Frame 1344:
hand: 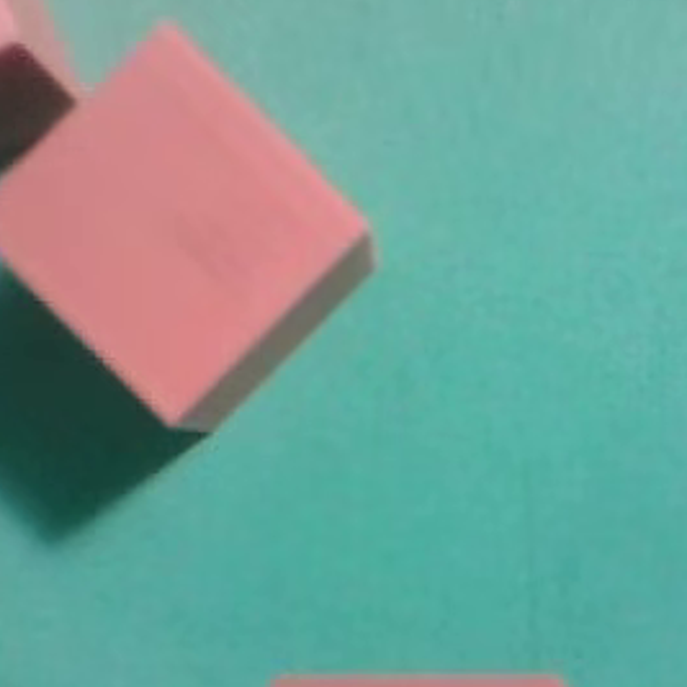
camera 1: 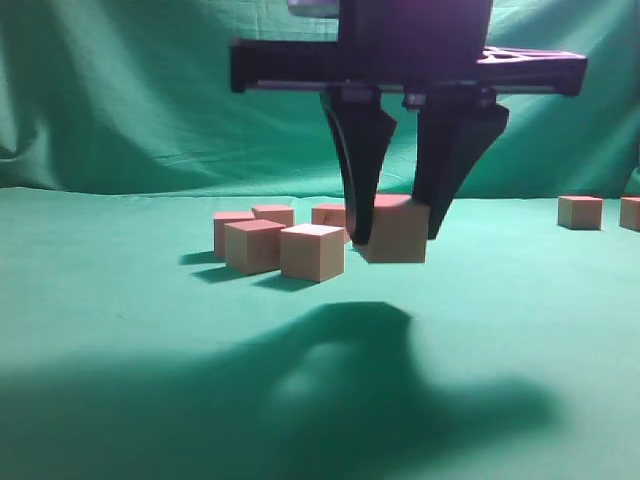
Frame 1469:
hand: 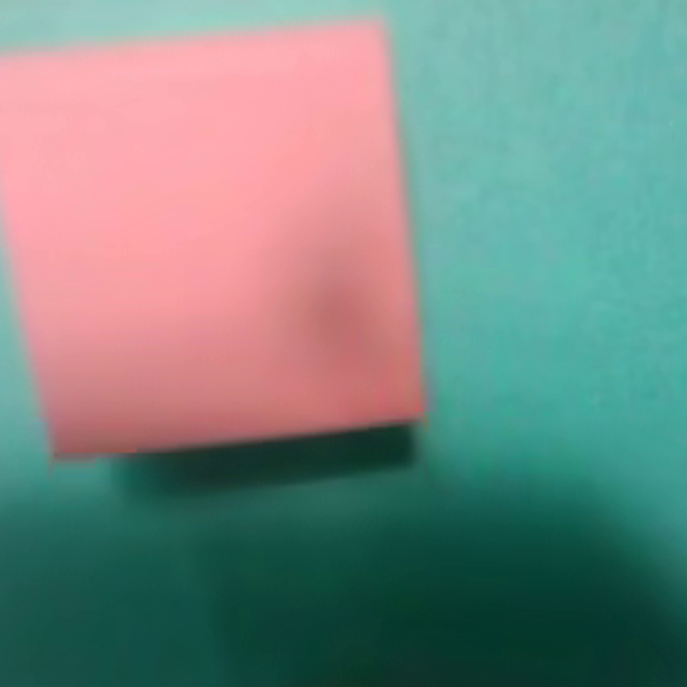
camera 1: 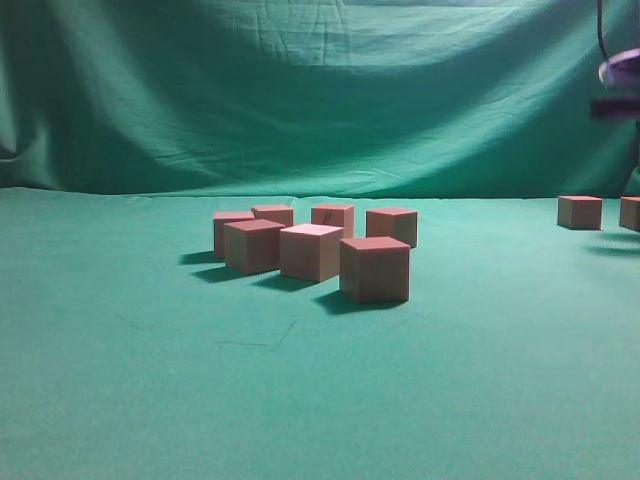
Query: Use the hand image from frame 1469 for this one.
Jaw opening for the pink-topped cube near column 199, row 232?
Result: The pink-topped cube near column 199, row 232: about 3.2 cm.
